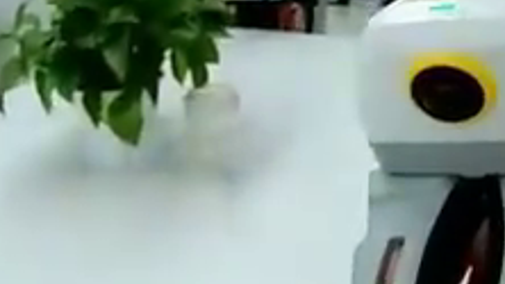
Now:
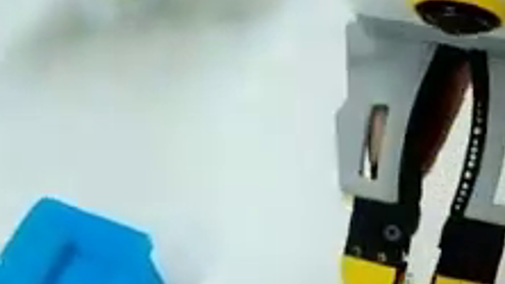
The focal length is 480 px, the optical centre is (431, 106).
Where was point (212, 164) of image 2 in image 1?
out of view
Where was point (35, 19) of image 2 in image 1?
[43, 148]
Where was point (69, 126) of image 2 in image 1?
[67, 256]
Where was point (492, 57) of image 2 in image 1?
moved
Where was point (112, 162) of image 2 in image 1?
out of view
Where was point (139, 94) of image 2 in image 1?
[135, 239]
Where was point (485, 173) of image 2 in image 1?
moved
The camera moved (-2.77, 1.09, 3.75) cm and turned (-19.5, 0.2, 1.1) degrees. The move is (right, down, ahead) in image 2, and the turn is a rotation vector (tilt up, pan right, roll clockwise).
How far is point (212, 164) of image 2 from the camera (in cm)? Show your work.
In image 1: out of view, so can't triangulate
Estimated depth: about 39.8 cm
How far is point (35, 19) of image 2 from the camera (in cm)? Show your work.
In image 1: (43, 148)
Lens distortion: too large to triangulate
Estimated depth: about 57.6 cm
